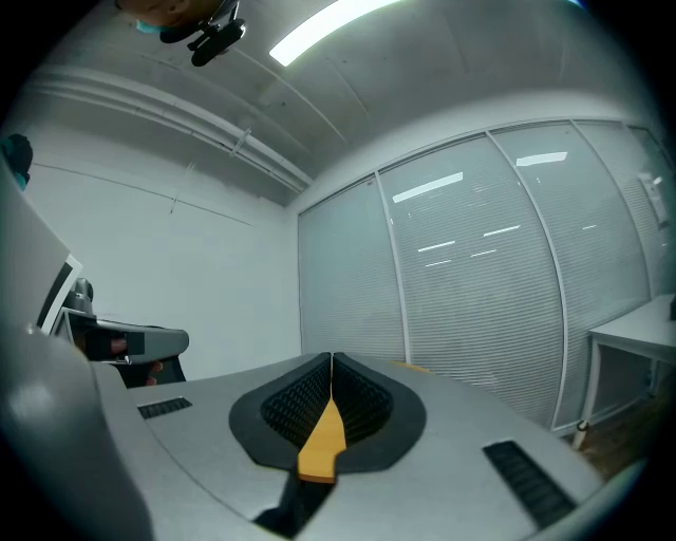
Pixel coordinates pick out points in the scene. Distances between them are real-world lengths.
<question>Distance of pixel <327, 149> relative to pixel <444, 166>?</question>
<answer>~1.51 m</answer>
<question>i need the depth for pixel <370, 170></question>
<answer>~1.34 m</answer>
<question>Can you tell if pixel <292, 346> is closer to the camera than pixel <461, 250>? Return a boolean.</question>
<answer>False</answer>
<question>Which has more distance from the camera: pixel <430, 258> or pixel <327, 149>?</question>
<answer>Pixel <327, 149></answer>
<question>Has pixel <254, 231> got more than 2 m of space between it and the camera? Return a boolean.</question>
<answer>False</answer>
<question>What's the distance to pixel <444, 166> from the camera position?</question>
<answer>~0.96 m</answer>
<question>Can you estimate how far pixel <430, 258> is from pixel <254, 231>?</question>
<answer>~1.72 m</answer>
